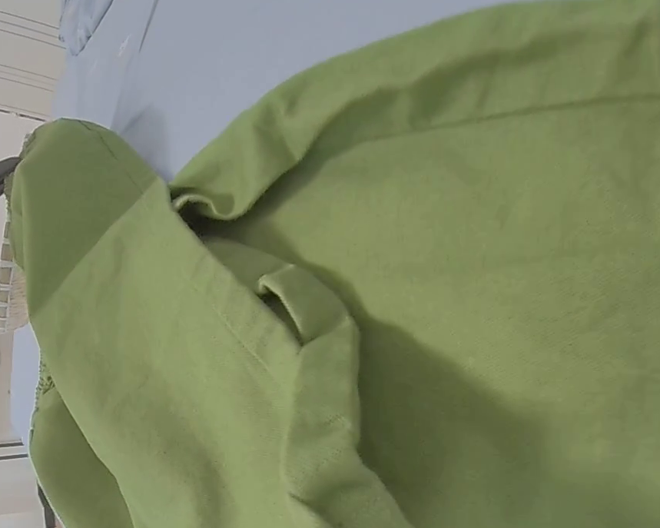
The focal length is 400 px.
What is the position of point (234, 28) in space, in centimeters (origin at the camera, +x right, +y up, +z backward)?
(-5.6, 14.5, -23.4)

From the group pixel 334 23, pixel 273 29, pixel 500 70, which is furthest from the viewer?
pixel 273 29

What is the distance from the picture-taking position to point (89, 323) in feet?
0.57

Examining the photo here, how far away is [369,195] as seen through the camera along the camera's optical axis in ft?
0.41

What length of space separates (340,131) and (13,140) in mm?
2749

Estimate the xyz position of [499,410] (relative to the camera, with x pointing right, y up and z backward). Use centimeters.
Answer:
(4.1, -3.3, -8.6)

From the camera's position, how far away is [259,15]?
8.49 inches

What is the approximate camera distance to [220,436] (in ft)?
0.39

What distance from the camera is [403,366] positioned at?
10.4 centimetres

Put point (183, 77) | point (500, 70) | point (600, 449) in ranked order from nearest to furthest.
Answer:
point (600, 449)
point (500, 70)
point (183, 77)

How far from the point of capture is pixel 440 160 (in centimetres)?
10.9

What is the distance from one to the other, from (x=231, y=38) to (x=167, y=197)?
0.403ft

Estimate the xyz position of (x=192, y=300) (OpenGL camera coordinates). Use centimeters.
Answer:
(-4.9, -1.2, -13.8)

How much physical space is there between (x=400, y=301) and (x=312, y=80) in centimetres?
7.8

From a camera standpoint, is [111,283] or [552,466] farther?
[111,283]

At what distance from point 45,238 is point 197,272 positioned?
142 millimetres

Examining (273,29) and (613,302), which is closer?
(613,302)

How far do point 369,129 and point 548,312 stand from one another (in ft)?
0.25

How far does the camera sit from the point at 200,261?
13.9 centimetres

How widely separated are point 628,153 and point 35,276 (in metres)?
0.26

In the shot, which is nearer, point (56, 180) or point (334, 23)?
point (334, 23)

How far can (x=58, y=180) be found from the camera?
0.23 metres

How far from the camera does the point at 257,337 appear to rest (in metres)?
0.12
